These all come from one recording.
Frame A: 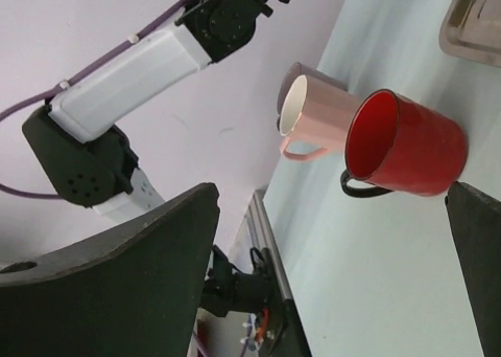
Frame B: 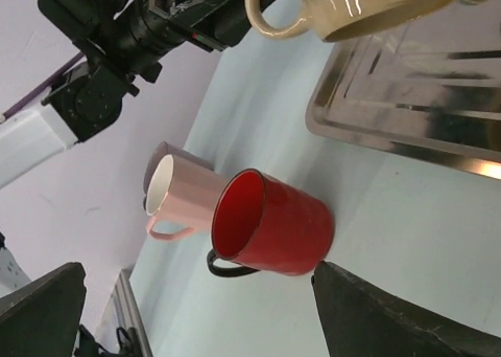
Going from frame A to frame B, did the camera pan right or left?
Right
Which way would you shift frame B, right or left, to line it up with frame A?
Right
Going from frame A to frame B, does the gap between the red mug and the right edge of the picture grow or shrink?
Grow
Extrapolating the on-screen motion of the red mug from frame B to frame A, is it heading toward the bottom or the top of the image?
The top
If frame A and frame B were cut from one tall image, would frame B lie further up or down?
Up
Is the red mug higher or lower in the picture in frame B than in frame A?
Lower
